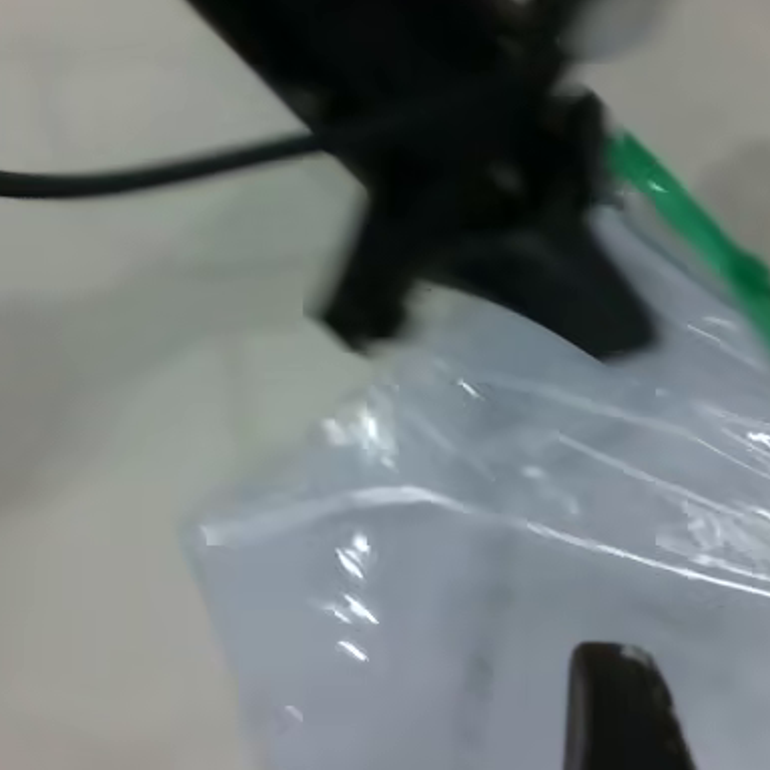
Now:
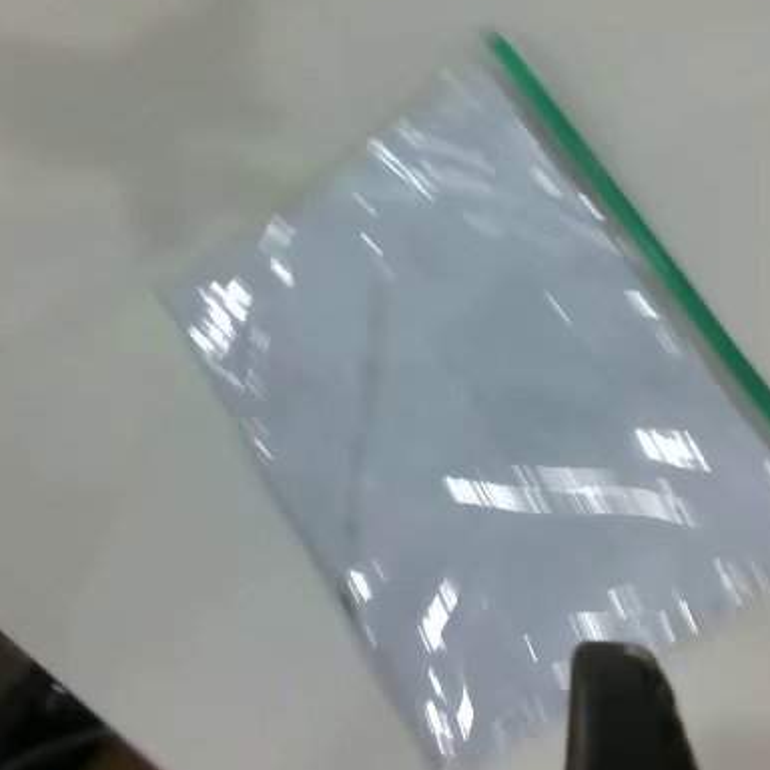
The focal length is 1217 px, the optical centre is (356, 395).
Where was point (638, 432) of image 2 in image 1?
out of view
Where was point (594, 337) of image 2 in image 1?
out of view
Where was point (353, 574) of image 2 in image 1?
out of view
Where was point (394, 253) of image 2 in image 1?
[565, 487]
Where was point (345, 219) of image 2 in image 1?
[505, 413]
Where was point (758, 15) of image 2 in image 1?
out of view
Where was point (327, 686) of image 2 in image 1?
out of view
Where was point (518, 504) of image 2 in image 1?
out of view
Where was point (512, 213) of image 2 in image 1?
out of view
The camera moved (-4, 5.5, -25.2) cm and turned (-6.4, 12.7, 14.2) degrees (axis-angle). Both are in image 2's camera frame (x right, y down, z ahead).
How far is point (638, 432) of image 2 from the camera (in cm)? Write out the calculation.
Match in image 1: out of view, so can't triangulate
Depth: about 58.9 cm
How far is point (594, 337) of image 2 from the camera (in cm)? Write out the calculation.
Match in image 1: out of view, so can't triangulate
Depth: about 60.7 cm
